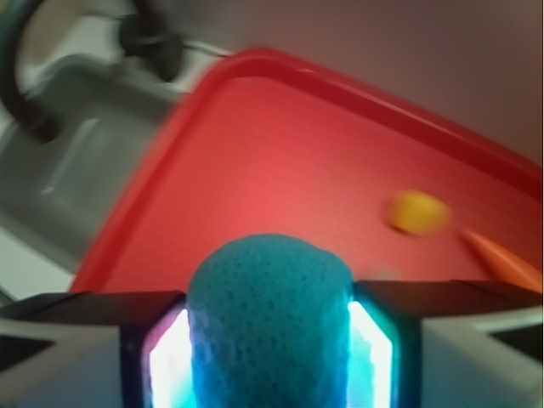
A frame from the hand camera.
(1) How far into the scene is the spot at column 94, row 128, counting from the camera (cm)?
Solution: Roughly 28 centimeters from the viewpoint.
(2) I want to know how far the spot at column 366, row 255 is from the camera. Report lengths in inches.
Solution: Depth: 10 inches.
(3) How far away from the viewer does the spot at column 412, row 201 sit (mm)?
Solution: Close to 244 millimeters.
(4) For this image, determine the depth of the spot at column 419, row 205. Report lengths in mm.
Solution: It's about 241 millimeters away.
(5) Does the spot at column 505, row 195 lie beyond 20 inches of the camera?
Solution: No.
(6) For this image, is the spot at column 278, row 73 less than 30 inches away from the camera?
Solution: Yes.
